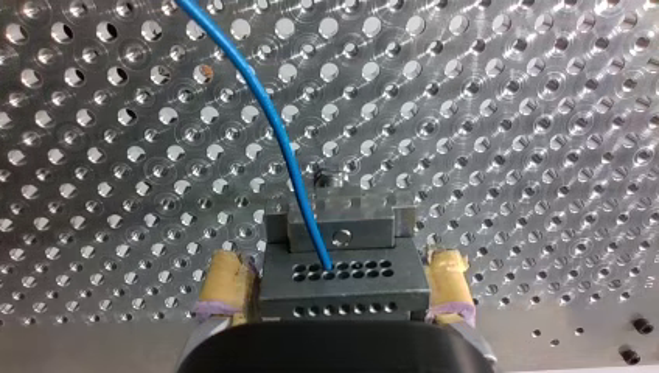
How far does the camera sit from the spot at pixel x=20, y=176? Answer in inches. I'd say 9.9 in.
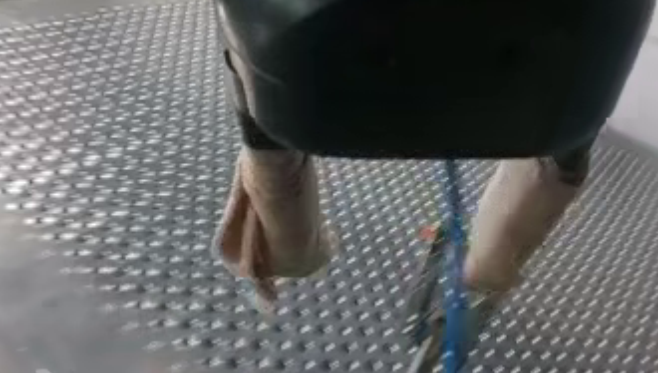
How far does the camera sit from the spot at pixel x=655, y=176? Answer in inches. I'd say 27.5 in.
